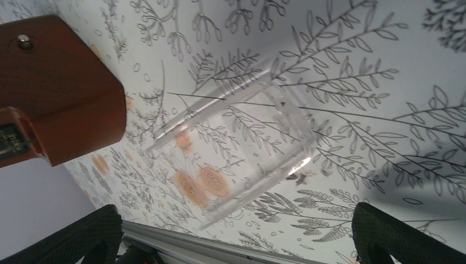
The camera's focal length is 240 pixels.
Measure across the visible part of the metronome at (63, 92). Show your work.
Real span: about 12.1 cm
Endpoints: (63, 21), (63, 162)
Apparent span = 162 - 21 = 141 px
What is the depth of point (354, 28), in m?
0.073
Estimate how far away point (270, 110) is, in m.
0.110
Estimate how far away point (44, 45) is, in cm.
18.3
